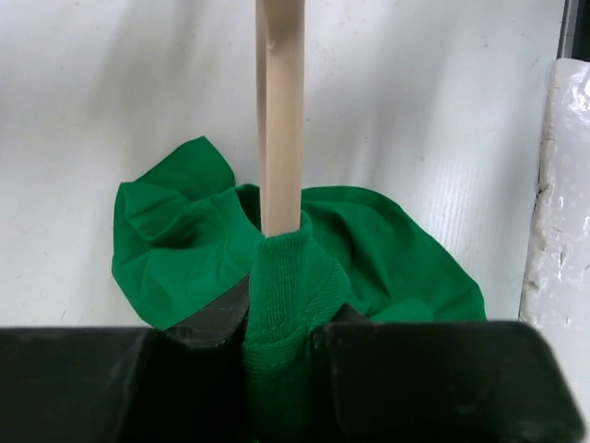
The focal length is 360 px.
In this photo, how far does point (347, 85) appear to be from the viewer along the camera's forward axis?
1.274ft

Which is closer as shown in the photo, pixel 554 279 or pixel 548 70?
pixel 554 279

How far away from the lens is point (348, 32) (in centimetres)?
40.2

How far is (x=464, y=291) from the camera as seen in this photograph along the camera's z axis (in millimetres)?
330

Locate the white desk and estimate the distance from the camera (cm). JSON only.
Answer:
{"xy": [434, 102], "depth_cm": 37.8}

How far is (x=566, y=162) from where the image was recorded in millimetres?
355

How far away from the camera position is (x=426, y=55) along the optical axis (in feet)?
1.28

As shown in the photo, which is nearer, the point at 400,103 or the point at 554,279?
the point at 554,279

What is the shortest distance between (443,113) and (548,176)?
120mm

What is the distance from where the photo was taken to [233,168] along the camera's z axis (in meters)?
0.38

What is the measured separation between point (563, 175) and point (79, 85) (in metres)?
0.53

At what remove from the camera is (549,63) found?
1.247ft

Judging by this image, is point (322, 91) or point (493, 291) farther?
point (322, 91)

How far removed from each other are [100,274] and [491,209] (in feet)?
1.29

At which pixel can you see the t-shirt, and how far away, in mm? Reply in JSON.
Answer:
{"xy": [387, 268], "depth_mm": 335}

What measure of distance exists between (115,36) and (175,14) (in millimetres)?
75

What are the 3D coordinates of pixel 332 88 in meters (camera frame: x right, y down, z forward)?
(0.037, -0.150, 0.389)

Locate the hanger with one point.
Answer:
(281,112)

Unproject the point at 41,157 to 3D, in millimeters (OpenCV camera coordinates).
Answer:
(-282, -76, 393)

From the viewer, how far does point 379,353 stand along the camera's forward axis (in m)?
0.04
